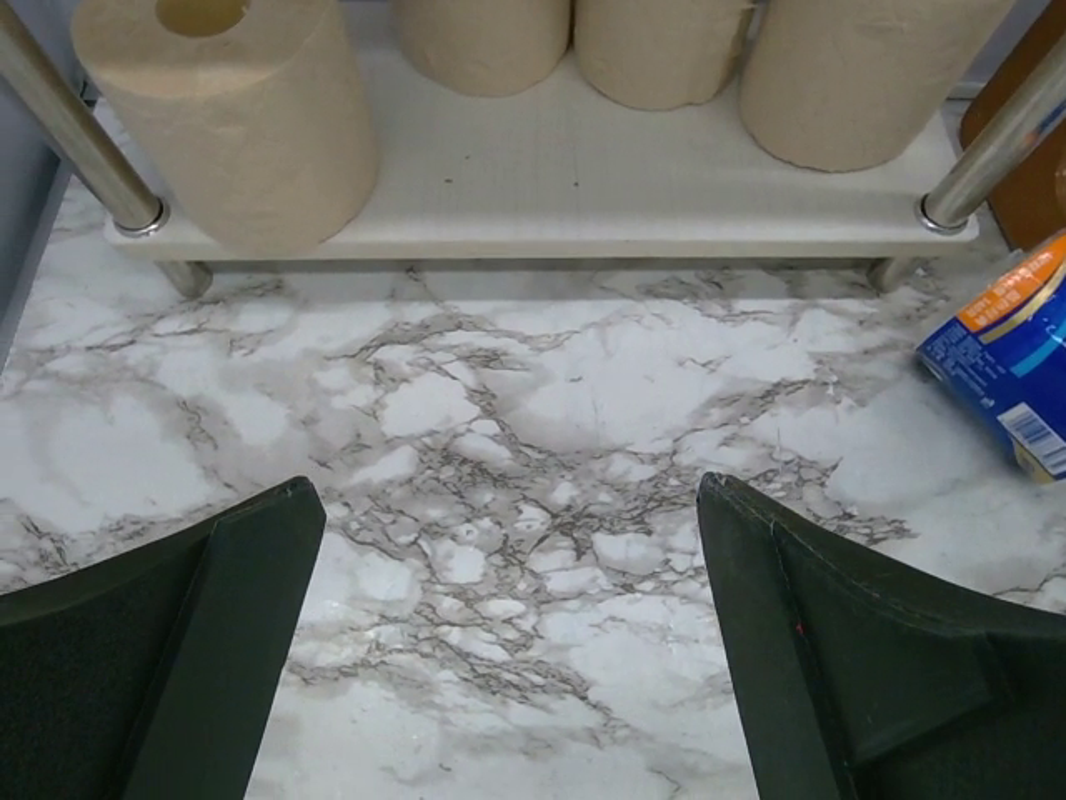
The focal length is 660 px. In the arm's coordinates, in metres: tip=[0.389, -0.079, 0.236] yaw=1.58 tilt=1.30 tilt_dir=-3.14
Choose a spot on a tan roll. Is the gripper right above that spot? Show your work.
Tan roll: at (239, 92)
Where the gripper would land: (517, 614)
Gap right in the picture ≈ -0.113 m
Gap up in the picture ≈ 0.183 m
Picture right, in the arm's axes = (cos(yaw), sin(yaw)) = (cos(1.58), sin(1.58)) = (-0.009, 1.000)
Picture up, in the arm's axes = (-sin(yaw), cos(yaw)) = (-1.000, -0.009)
Move = gap right · picture right + gap up · picture up = -0.113 · (-0.009, 1.000) + 0.183 · (-1.000, -0.009) = (-0.182, -0.115) m
New position = tip + move = (0.389, -0.079) + (-0.182, -0.115) = (0.207, -0.194) m
Distance to move = √((-0.182)² + (-0.115)²) = 0.215 m
Lined up (within 0.02 m)? 0.215 ≥ 0.02, so no
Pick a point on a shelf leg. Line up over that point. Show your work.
Shelf leg: at (75, 134)
Where the gripper would land: (517, 614)
Gap right in the picture ≈ -0.206 m
Gap up in the picture ≈ 0.198 m
Picture right, in the arm's axes = (cos(yaw), sin(yaw)) = (cos(1.58), sin(1.58)) = (-0.009, 1.000)
Picture up, in the arm's axes = (-sin(yaw), cos(yaw)) = (-1.000, -0.009)
Move = gap right · picture right + gap up · picture up = -0.206 · (-0.009, 1.000) + 0.198 · (-1.000, -0.009) = (-0.196, -0.208) m
New position = tip + move = (0.389, -0.079) + (-0.196, -0.208) = (0.193, -0.287) m
Distance to move = √((-0.196)² + (-0.208)²) = 0.286 m
Already lined up (within 0.02 m)? 0.286 ≥ 0.02, so no
